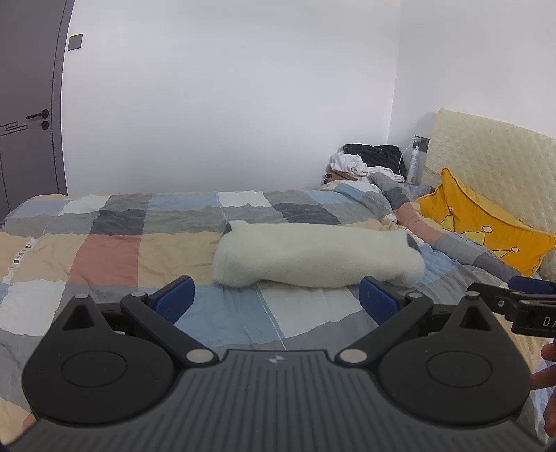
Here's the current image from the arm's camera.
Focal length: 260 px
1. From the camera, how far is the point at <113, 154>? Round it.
120 cm
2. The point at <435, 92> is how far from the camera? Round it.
134 cm
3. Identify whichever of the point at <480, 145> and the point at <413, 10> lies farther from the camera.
the point at <413, 10>
